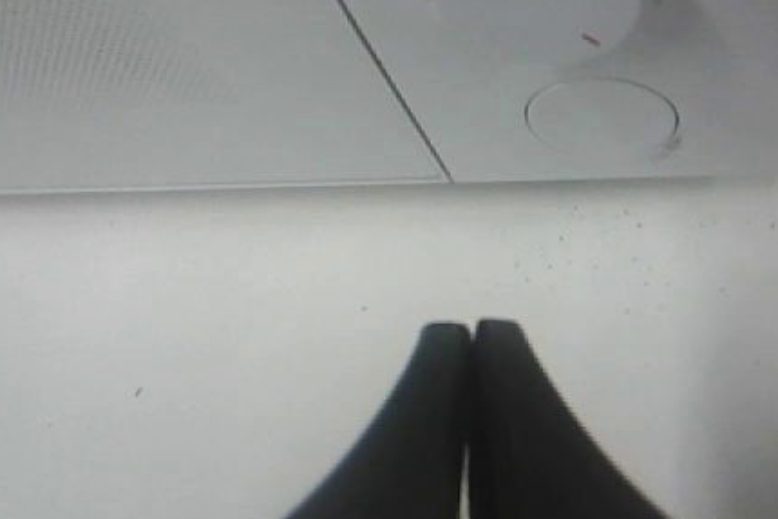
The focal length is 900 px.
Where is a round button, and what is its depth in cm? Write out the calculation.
Position in the image: (617, 120)
Endpoints: (527, 119), (677, 119)
Size in pixels = 677 - 527 = 150 px
Physical size ≈ 3.2 cm
Depth = focal length × physical size / size in pixels = 900 × 3.2 / 150 = 19.2 cm
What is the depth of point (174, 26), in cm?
19.1
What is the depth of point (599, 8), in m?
0.144
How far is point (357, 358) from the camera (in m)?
0.239
